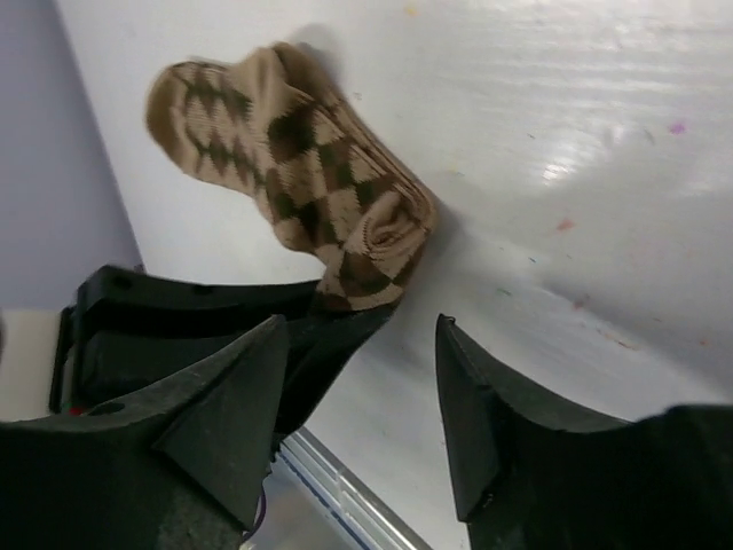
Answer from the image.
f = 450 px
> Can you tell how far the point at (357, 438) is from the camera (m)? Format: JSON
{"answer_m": 0.322}
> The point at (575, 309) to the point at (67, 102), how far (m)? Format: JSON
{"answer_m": 0.656}
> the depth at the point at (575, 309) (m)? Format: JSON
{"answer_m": 0.153}
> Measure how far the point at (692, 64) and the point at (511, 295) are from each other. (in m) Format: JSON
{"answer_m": 0.090}
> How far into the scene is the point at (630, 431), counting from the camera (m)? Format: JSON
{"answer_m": 0.039}
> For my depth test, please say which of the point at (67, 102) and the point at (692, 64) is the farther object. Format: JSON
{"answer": "point at (67, 102)"}
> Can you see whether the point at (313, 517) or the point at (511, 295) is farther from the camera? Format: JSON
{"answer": "point at (313, 517)"}
